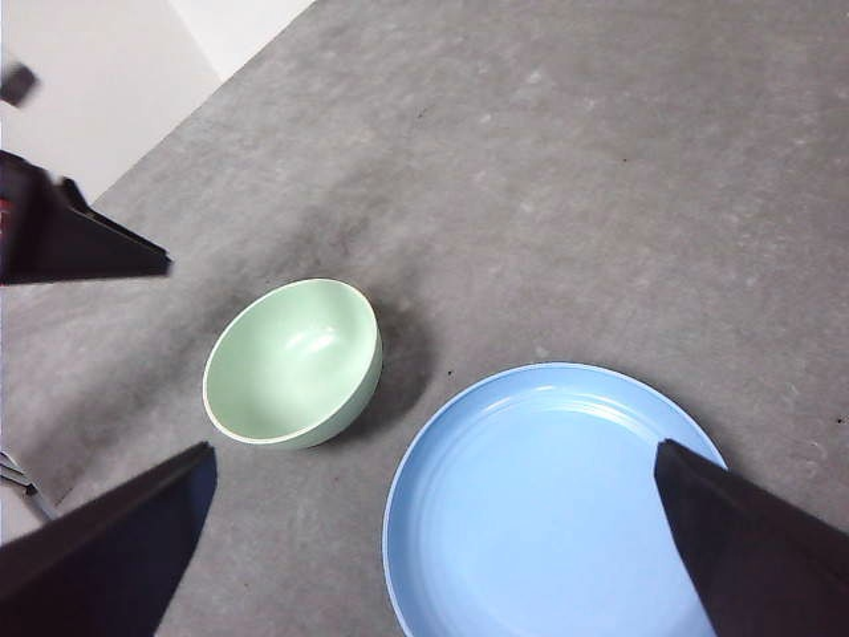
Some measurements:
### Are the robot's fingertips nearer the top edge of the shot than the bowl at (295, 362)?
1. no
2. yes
1

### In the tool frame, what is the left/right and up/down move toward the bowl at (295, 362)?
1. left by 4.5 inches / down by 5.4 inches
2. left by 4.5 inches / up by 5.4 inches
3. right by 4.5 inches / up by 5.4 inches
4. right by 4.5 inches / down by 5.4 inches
1

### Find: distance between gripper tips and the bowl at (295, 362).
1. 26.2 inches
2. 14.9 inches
2

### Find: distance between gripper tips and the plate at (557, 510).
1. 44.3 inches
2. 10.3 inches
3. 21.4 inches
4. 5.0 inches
2

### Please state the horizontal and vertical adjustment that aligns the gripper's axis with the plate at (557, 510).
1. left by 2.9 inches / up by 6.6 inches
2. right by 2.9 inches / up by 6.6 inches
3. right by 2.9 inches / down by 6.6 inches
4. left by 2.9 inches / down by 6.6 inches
3

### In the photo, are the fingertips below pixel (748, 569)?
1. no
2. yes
1

